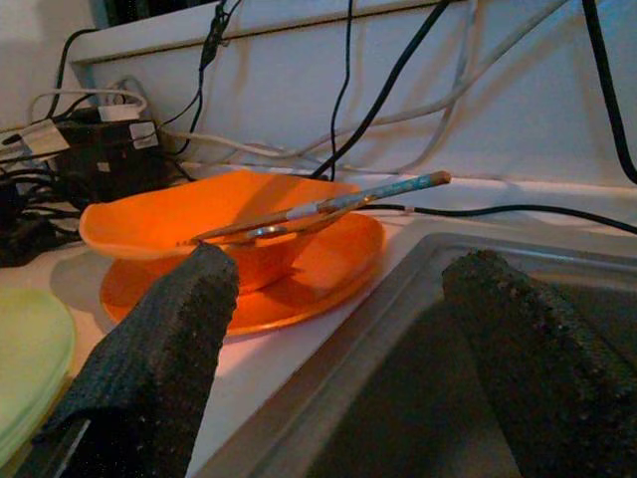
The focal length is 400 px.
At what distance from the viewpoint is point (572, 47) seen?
302 mm

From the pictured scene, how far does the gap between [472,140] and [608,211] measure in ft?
0.412

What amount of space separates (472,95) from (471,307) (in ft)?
1.038

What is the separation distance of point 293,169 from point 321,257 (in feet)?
0.590

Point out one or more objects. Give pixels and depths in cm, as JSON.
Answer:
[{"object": "orange plate", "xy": [299, 284], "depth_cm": 29.1}]

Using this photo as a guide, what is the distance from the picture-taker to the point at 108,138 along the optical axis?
0.515 m

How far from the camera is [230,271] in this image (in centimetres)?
9.5

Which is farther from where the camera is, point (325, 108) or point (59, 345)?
point (325, 108)

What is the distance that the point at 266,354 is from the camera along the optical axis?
23.1 cm

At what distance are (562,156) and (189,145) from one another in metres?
0.460

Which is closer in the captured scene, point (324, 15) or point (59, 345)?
point (59, 345)

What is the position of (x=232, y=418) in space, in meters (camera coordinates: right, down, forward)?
(-0.040, 0.086, 0.188)

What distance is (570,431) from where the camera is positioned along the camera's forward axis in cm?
6.3

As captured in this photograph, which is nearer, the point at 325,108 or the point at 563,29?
the point at 563,29

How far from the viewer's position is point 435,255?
1.052 feet

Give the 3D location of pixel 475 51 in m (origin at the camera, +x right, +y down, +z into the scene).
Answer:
(0.135, -0.157, 0.339)

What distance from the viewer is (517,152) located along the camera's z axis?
1.170ft

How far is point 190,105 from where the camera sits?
0.550 metres
